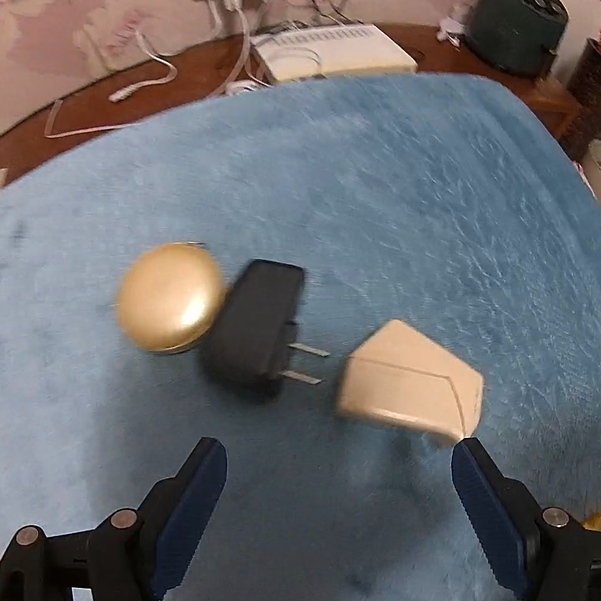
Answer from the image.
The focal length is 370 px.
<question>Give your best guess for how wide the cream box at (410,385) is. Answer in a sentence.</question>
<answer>I'd put it at 3.9 cm.</answer>
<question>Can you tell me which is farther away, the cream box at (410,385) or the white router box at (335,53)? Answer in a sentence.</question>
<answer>My answer is the white router box.</answer>
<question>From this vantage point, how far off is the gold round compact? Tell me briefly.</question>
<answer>Roughly 15.2 cm.</answer>
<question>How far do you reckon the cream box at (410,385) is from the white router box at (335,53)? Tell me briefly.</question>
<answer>About 78.1 cm, straight-line.</answer>
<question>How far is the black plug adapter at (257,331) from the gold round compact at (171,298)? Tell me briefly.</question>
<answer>4.5 cm or so.</answer>
